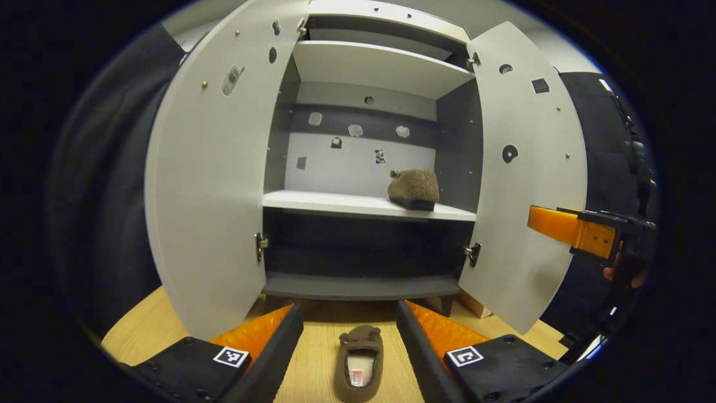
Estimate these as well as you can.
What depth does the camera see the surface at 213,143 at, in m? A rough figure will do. Somewhere near 0.19m.
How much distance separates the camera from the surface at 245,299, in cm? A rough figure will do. 27cm from the camera.
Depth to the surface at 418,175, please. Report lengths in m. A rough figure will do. It's 0.35m away.
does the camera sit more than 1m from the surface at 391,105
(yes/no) no
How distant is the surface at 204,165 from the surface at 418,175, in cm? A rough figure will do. Just about 32cm.
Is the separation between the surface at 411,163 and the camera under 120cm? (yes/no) yes
